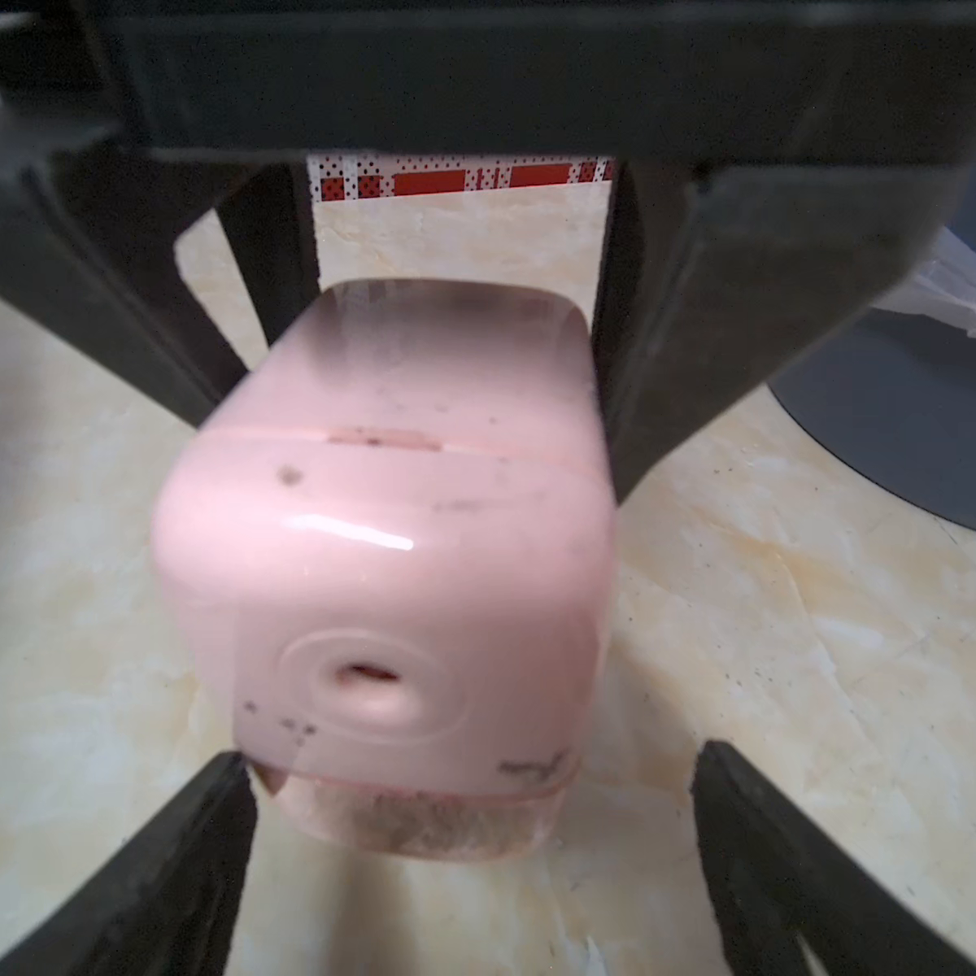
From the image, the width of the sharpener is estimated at 1.9 inches.
